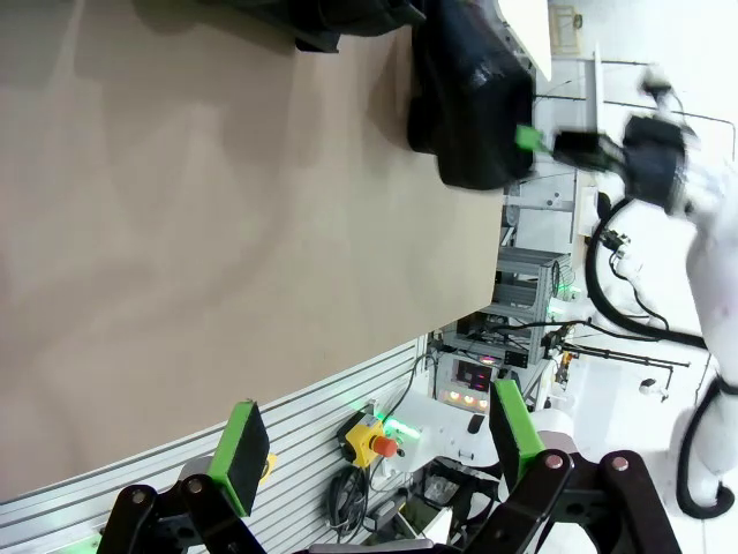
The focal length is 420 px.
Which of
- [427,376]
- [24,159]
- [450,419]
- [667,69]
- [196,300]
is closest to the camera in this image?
[24,159]

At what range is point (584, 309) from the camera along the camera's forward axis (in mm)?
2819

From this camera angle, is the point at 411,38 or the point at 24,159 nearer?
the point at 24,159

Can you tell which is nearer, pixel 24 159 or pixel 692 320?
pixel 24 159

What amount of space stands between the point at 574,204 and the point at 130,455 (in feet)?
7.328

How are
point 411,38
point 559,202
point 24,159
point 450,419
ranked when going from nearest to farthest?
point 24,159 → point 411,38 → point 450,419 → point 559,202

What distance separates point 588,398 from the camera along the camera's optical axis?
9.753ft

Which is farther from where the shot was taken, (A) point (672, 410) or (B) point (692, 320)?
(B) point (692, 320)

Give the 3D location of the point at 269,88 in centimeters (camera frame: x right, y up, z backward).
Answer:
(-9.7, 18.4, -35.9)

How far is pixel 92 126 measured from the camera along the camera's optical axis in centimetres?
23.5

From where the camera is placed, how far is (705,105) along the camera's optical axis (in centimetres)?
264.4

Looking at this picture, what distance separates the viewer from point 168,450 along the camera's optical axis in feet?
1.568

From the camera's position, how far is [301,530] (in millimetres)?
737

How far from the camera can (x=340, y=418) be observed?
786 mm

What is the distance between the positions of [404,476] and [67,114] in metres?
1.083

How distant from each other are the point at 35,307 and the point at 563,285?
271.2 cm

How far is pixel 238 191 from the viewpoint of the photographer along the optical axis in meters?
0.357

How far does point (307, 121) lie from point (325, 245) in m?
0.138

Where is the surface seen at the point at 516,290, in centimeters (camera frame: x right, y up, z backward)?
(105.4, -5.0, -293.4)

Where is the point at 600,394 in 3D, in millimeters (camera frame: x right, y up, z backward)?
(1830, -885, -2931)

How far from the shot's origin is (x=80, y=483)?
0.370 m

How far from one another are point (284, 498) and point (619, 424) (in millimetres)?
3170

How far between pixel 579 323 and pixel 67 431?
307.0 cm
